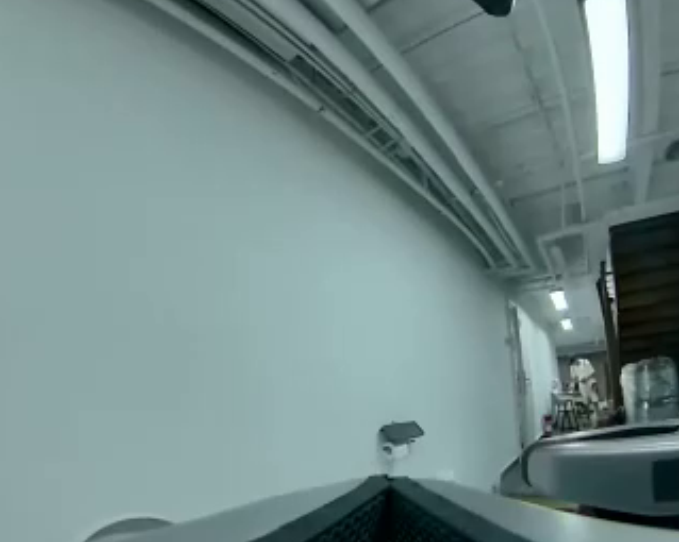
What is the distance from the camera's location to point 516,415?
3.181m

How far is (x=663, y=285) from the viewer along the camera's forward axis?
2587 millimetres

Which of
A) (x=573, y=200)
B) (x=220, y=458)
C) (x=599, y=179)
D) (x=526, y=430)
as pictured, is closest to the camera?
(x=220, y=458)

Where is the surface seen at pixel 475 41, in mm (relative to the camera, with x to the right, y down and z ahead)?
(664, -1233, 1453)

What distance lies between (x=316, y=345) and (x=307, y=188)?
2.231 feet

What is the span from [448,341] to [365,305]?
0.948m

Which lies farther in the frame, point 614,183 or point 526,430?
point 526,430

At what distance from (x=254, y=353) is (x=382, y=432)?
745 mm

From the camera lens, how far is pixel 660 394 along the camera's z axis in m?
2.254

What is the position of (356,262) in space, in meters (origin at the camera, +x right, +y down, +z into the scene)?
(0.080, -0.042, 1.557)

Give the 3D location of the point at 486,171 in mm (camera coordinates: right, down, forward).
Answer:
(1151, -835, 2411)

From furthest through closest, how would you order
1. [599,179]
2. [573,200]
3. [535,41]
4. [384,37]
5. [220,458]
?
[573,200]
[599,179]
[535,41]
[384,37]
[220,458]

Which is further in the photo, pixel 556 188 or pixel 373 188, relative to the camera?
pixel 556 188

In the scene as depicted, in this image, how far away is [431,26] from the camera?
142.3cm

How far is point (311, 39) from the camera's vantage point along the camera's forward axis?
45.80 inches

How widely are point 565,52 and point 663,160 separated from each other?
1.411 meters

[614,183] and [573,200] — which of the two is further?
[573,200]

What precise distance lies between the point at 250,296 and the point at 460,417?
177.6 centimetres

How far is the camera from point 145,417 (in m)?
0.716

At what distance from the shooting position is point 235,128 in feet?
3.900

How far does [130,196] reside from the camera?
0.847 m

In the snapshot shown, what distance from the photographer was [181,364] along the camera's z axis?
2.723 feet

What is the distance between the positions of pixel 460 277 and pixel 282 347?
6.530 ft
